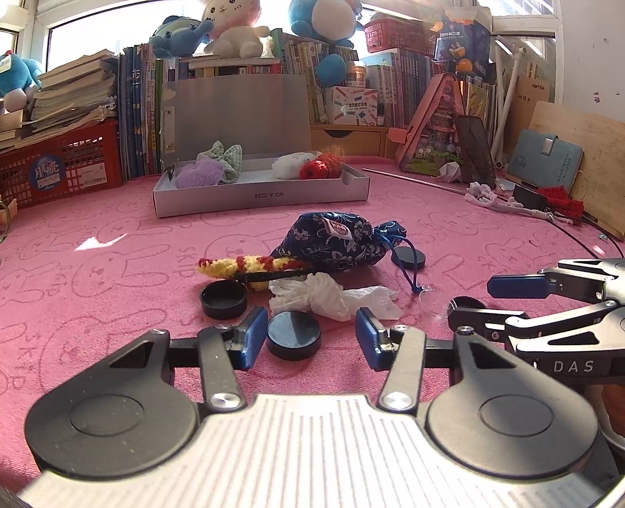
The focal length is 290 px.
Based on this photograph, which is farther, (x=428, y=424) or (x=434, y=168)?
(x=434, y=168)

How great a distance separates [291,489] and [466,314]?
15.8 centimetres

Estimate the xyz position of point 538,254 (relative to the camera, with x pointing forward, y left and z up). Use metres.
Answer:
(0.287, -0.285, -0.011)

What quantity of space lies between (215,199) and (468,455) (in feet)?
1.175

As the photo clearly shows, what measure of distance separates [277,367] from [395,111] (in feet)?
2.367

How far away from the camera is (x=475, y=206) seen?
44.1 cm

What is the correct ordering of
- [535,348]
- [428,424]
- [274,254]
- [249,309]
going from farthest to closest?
1. [274,254]
2. [249,309]
3. [535,348]
4. [428,424]

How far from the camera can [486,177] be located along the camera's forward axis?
0.522 m

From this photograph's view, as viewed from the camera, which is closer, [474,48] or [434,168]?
[434,168]

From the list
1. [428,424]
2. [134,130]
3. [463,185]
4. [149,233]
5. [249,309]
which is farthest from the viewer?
[463,185]

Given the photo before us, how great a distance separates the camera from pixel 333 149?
660mm

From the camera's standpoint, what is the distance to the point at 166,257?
0.253 metres

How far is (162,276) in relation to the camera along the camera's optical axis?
225 mm

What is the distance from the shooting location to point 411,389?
6.5cm

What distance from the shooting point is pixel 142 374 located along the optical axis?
63mm

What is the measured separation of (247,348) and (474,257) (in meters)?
0.266

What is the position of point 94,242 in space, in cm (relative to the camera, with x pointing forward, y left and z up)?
(27.3, 25.5, 0.4)

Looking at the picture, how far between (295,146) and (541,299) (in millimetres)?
525

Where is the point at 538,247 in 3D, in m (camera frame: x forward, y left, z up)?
(0.304, -0.301, -0.002)

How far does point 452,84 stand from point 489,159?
18.0cm

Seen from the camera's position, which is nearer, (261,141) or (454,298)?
(454,298)

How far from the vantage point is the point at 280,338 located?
0.161 metres

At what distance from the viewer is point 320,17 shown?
0.556 m
